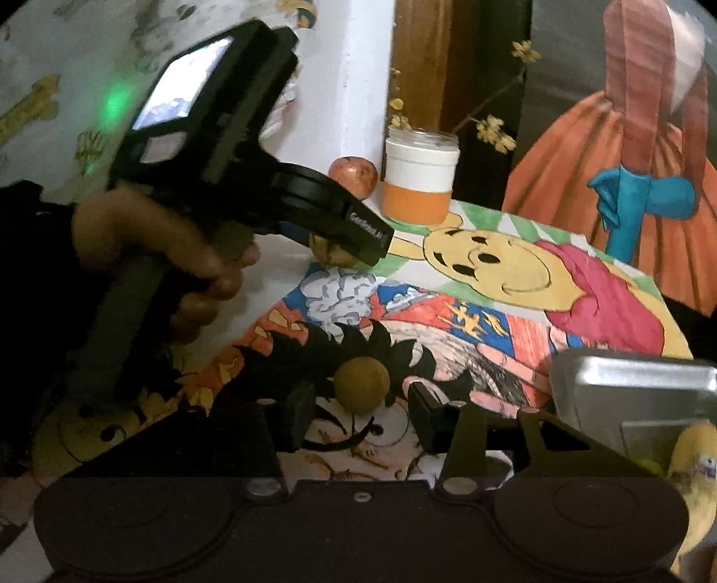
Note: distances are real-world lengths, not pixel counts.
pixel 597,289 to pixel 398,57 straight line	38.0 centimeters
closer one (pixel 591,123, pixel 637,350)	pixel 637,350
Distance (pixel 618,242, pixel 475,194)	31.9 centimeters
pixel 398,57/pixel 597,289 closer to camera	pixel 597,289
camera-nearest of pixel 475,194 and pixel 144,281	pixel 144,281
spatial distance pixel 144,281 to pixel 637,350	34.6 centimeters
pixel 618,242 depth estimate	51.6 centimeters
